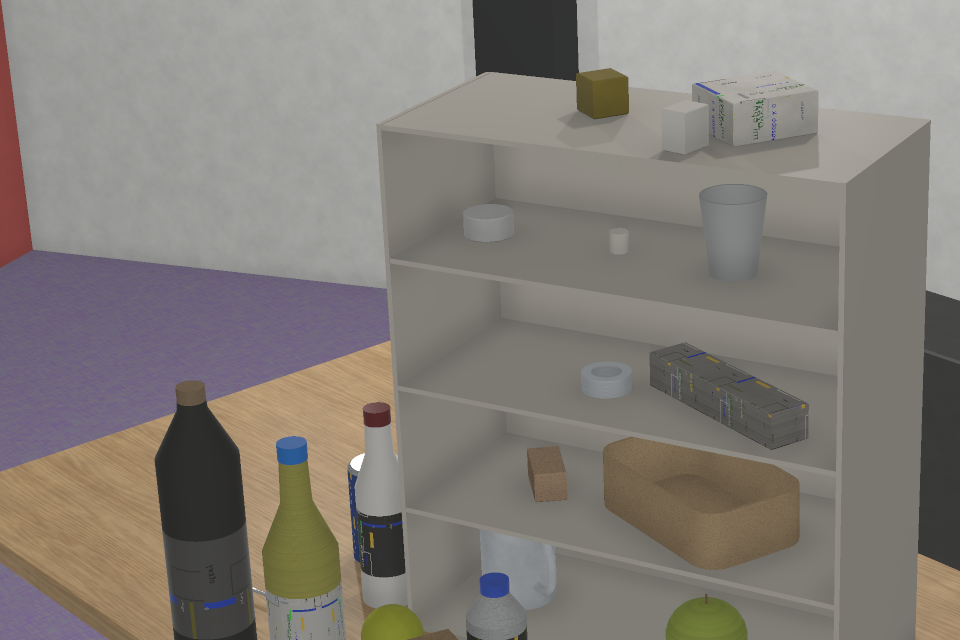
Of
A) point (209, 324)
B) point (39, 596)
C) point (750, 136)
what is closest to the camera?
point (750, 136)

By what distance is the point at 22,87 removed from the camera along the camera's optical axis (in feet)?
19.503

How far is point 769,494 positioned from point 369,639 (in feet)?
1.448

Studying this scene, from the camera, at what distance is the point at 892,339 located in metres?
2.088

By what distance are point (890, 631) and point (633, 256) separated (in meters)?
0.465

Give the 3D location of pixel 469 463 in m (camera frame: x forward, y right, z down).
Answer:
(2.411, -0.012, 0.159)

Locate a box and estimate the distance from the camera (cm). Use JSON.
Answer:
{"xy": [547, 474], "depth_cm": 230.2}

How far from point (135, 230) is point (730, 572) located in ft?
13.213

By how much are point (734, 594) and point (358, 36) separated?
10.795 ft

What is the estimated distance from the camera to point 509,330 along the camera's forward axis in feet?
7.861

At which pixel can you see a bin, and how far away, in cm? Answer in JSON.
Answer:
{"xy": [704, 492], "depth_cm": 230.9}

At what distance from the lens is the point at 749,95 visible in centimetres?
204.6

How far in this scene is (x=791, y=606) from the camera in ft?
7.746

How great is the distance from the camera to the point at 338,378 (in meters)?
3.039

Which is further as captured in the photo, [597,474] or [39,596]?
[39,596]

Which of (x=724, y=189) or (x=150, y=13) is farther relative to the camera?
(x=150, y=13)

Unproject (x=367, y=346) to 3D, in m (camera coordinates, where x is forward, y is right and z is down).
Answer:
(5.327, -0.276, 0.065)

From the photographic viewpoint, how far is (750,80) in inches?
82.48

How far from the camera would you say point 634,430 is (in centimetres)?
213.2
